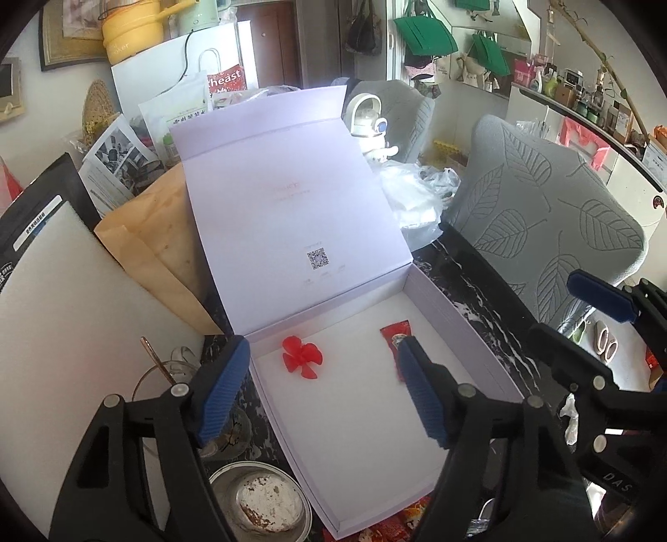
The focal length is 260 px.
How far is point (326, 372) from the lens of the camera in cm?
27.2

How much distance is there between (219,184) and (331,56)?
3.204 m

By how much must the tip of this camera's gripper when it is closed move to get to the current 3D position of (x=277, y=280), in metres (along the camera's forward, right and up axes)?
(0.131, -0.049, 0.022)

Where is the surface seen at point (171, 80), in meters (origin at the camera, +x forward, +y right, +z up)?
(0.558, -0.510, 0.622)

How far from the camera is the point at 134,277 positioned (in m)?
0.214

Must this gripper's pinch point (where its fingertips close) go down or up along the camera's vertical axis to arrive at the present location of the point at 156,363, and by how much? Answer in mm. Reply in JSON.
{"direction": "down", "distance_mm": 44}

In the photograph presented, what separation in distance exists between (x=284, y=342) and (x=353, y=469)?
0.517 ft

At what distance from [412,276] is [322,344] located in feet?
0.457

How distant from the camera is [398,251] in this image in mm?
298

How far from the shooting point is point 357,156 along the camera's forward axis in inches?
12.13

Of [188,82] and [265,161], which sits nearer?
[265,161]

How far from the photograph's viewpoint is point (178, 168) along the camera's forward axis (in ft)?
0.778

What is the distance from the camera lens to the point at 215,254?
25.2 cm

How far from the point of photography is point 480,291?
13.18 inches

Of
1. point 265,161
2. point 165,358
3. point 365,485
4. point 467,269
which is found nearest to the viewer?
point 365,485

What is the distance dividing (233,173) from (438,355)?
12.78 inches

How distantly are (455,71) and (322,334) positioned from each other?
2.423m

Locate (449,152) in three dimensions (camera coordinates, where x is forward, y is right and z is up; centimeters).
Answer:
(191.5, 110.4, 102.8)

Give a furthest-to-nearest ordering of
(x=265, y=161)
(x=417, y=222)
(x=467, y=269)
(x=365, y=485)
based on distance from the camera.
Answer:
(x=467, y=269) → (x=417, y=222) → (x=265, y=161) → (x=365, y=485)

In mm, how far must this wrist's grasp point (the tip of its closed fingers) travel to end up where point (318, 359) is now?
136

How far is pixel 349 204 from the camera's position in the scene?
29.3 centimetres

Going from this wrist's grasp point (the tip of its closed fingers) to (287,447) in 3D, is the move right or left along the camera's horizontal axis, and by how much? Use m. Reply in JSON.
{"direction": "left", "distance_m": 0.033}

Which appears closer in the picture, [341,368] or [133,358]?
[133,358]

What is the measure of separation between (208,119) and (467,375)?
1.381ft

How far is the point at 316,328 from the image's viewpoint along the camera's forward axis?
0.979 ft

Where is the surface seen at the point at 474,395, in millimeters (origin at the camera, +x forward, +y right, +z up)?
(67, 50, -42)

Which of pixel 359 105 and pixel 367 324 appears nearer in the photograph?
pixel 367 324
